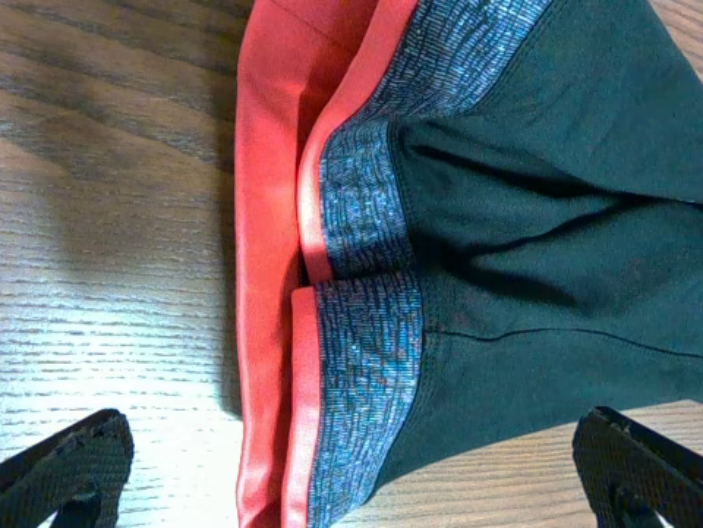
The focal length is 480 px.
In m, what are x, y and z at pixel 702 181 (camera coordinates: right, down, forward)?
(0.180, -0.043, 0.241)

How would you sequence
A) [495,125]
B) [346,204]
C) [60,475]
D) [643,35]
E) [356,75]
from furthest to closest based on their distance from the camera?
1. [643,35]
2. [495,125]
3. [346,204]
4. [356,75]
5. [60,475]

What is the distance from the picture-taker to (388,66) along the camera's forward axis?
5.36 inches

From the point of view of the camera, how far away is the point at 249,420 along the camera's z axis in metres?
0.161

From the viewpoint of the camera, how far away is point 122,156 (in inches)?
6.18

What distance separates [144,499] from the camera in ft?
0.589

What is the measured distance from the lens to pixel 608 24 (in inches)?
7.89

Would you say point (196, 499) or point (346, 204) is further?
point (196, 499)

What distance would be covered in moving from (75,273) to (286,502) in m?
0.104

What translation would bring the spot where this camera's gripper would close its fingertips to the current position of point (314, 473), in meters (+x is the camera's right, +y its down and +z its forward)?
(-0.012, 0.034, 0.060)

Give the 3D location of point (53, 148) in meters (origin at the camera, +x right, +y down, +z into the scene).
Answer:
(-0.094, -0.036, 0.150)

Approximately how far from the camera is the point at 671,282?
240 millimetres

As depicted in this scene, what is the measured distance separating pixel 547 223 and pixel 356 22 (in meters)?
0.118

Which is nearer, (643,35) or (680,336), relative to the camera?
(643,35)

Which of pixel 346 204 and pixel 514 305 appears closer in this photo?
pixel 346 204

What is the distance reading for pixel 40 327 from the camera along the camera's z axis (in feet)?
0.515

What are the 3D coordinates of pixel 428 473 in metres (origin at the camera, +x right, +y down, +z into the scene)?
(0.037, 0.100, 0.226)

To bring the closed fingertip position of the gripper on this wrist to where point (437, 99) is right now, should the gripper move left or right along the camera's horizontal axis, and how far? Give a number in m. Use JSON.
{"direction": "right", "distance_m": 0.028}

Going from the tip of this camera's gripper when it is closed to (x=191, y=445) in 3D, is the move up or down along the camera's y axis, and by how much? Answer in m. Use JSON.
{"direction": "down", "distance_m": 0.036}

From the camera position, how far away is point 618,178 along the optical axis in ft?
0.725

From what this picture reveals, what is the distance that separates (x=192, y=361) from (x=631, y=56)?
0.225m

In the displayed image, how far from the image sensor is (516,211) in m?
0.200

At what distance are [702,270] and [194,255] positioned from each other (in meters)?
0.253

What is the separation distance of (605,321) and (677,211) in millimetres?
72

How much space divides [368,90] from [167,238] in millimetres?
85

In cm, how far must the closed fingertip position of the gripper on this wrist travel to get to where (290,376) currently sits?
6.9

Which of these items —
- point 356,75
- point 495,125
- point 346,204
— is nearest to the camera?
point 356,75
